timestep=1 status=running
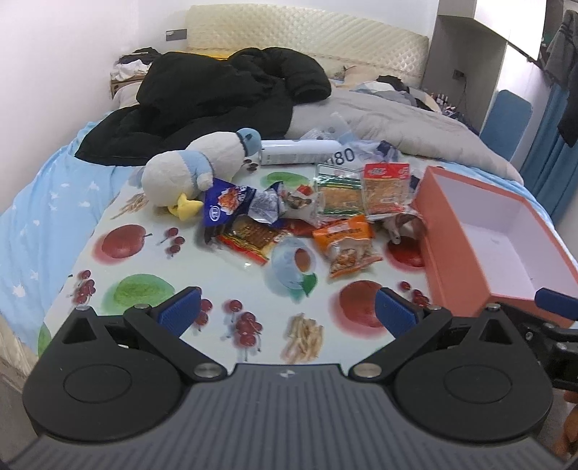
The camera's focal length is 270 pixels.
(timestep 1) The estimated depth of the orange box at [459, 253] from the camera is 325 millimetres.
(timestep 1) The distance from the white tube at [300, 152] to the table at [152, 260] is 413 millimetres.
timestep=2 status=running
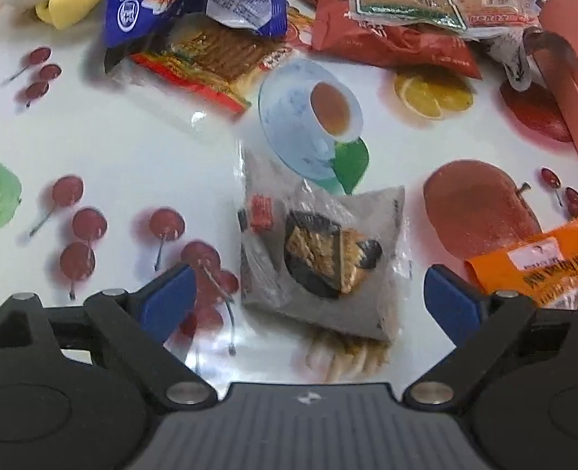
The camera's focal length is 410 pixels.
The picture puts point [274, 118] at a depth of 248 millimetres.
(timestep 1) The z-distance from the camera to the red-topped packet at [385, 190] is 506 millimetres.
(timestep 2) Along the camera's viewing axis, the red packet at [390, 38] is 287 millimetres out.
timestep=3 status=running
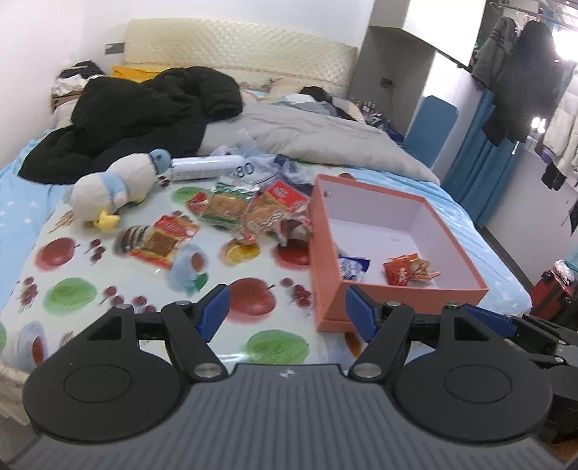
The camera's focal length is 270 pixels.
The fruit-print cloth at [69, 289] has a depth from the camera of 338 millimetres.
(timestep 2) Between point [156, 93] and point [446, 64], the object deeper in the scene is point [446, 64].
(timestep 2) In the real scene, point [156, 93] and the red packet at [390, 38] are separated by 181 millimetres, point to point.
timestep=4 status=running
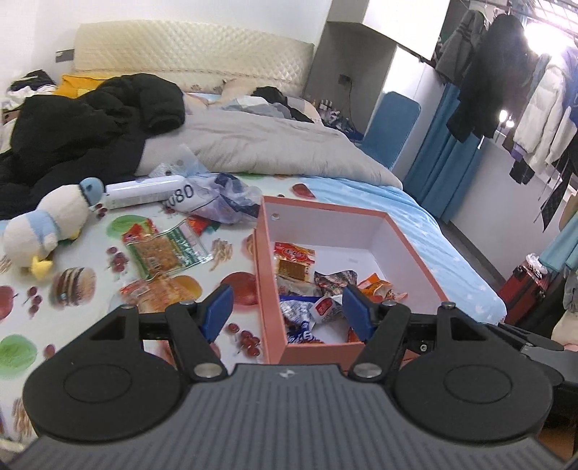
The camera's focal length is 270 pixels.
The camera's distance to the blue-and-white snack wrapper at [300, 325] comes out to 400 millimetres.
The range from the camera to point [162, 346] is 338 millimetres.
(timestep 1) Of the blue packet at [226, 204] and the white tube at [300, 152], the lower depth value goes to the blue packet.
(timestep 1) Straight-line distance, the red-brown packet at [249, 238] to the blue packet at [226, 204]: 71 millimetres.
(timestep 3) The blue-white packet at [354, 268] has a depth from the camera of 466 millimetres.
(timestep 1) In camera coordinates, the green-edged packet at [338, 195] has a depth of 518 millimetres.
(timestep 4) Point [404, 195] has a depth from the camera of 1025 millimetres.
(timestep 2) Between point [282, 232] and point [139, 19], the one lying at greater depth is point [139, 19].
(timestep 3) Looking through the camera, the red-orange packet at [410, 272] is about 522 millimetres away.
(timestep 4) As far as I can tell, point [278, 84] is 1880 millimetres from the camera.
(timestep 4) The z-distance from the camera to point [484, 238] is 1920 millimetres.
